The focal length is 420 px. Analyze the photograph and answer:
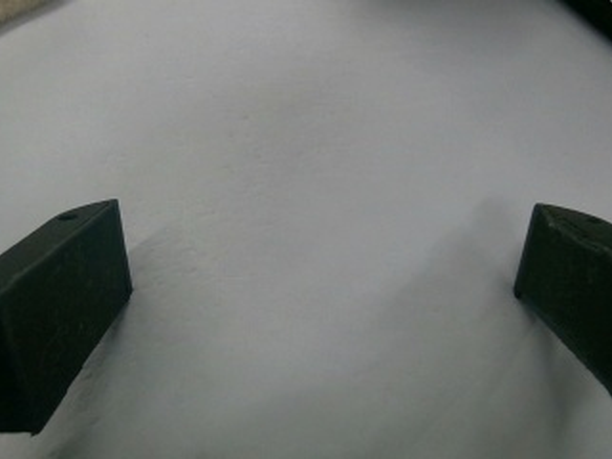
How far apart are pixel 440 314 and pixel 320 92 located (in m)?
0.071

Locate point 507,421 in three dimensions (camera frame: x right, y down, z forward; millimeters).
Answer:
(43, 41, 89)

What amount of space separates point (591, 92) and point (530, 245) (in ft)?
0.243

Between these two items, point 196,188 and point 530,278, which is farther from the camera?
point 196,188

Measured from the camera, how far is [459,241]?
105 millimetres

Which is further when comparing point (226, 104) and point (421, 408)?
point (226, 104)

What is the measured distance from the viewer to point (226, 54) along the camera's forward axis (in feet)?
0.419

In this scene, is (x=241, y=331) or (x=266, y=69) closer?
(x=241, y=331)

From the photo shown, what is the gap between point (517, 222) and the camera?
10.8 centimetres

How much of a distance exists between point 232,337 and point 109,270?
0.030m

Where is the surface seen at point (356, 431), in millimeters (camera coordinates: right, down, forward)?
(11, 42, 87)

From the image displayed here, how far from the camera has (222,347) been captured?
0.303 feet

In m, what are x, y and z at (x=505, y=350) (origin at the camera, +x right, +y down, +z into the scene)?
(0.045, 0.028, 0.095)

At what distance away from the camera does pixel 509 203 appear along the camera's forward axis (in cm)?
11.0

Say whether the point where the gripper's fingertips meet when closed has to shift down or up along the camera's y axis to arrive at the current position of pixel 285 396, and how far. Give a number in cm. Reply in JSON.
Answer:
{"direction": "down", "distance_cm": 3.4}

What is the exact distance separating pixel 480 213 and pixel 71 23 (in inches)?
5.40

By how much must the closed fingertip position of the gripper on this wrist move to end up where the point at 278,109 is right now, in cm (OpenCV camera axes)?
(-1.5, -3.7, 0.8)

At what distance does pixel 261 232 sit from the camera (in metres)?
0.104

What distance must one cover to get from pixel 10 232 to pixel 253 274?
0.203ft

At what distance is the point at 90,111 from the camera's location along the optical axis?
11.7cm

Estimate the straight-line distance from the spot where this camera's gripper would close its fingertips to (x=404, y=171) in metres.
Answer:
0.026

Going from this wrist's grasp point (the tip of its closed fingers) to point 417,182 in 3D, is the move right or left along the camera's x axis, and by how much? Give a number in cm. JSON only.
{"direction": "right", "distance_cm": 2.3}

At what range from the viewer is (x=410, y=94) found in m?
0.124

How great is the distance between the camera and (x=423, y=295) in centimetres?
10.0
